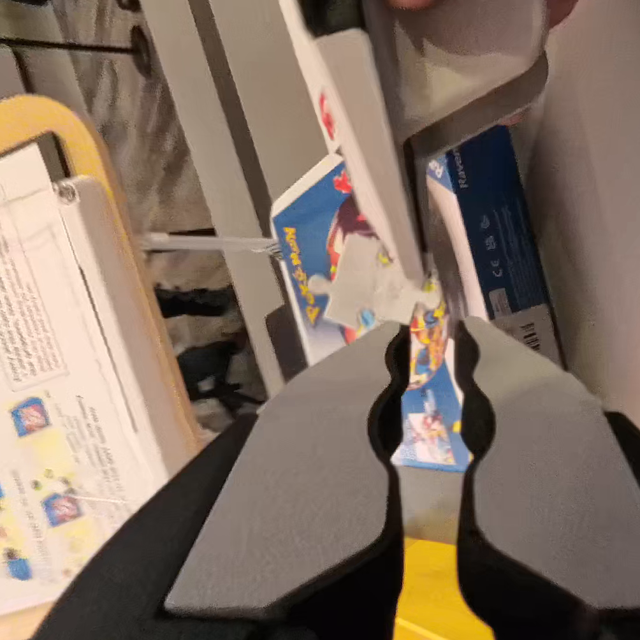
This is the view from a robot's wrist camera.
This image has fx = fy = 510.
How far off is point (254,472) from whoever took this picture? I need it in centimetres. 8.4 cm
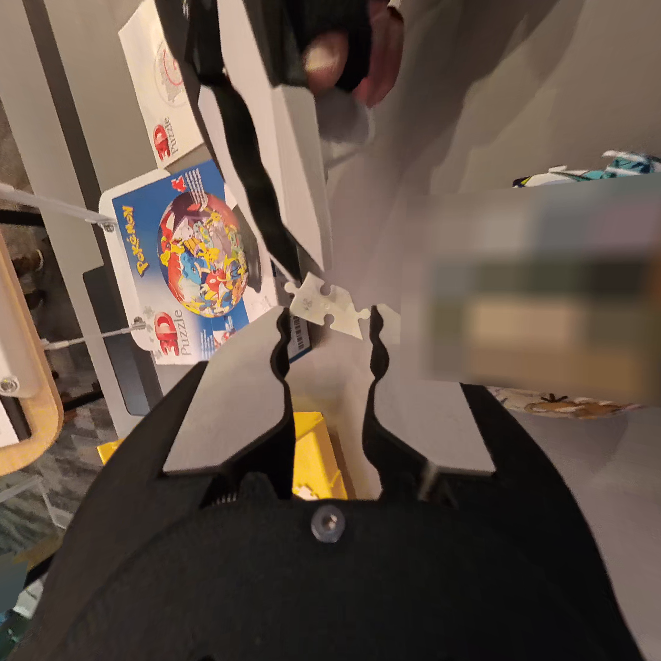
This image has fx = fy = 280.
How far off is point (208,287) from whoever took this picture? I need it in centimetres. 27.9 cm
